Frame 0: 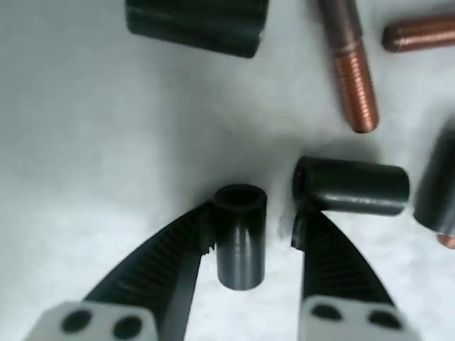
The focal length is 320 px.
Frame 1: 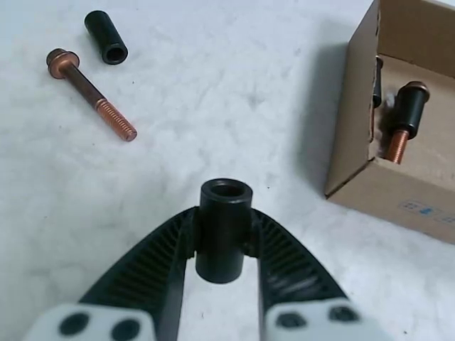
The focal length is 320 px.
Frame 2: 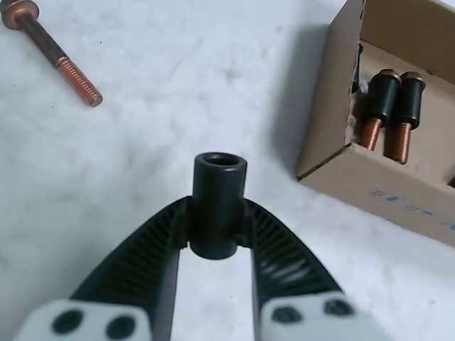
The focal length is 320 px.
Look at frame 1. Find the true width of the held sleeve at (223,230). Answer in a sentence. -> I'd put it at 2.5 cm.
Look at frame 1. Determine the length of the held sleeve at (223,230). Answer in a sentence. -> It's about 4.2 cm long.
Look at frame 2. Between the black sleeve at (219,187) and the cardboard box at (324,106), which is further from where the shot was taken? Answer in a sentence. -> The cardboard box is deeper.
